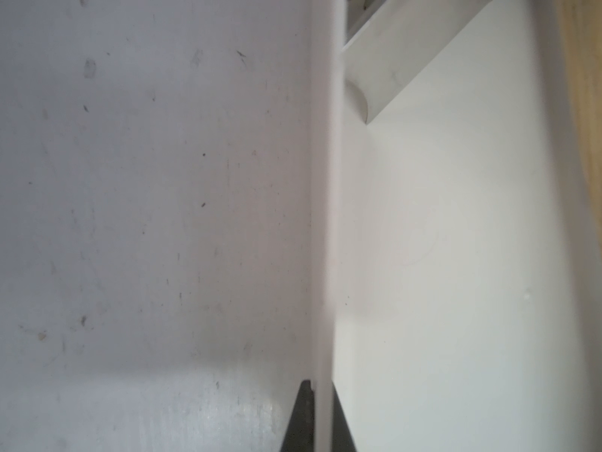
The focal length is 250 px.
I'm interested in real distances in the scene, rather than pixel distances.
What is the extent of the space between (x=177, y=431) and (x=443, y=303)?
5.50 inches

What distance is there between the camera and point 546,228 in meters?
0.137

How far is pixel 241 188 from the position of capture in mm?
115

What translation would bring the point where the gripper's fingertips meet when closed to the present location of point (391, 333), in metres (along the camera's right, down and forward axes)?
(0.047, -0.004, 0.031)

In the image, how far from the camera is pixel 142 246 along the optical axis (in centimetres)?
10.7

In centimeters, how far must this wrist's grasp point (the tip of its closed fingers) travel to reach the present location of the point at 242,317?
3.6

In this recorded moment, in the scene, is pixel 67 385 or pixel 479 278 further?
pixel 479 278

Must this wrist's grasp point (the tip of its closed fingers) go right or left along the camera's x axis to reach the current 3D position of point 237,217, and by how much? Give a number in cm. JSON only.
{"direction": "left", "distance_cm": 2.6}

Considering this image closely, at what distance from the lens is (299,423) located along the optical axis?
0.221ft

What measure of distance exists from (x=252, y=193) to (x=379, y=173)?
0.060 m

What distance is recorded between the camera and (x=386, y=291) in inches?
4.86

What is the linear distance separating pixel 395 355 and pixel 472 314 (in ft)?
0.148

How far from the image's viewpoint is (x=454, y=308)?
130 millimetres

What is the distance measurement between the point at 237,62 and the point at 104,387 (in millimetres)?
145

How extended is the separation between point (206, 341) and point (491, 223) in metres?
0.150

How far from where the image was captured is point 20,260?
0.098 m

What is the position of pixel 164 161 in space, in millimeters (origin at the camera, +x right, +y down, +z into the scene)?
(-59, -26, 108)

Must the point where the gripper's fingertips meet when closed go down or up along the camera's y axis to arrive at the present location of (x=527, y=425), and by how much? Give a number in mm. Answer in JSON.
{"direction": "down", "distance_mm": 47}

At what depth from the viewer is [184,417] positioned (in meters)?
0.112

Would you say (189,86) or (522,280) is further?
(522,280)

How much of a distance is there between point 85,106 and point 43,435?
0.425 ft

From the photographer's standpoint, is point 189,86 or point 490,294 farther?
point 490,294

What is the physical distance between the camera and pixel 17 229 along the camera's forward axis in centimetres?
9.7

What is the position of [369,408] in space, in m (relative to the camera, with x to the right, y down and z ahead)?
(0.033, 0.084, 0.123)

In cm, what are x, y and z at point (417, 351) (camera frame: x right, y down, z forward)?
(5.8, 5.9, 12.7)
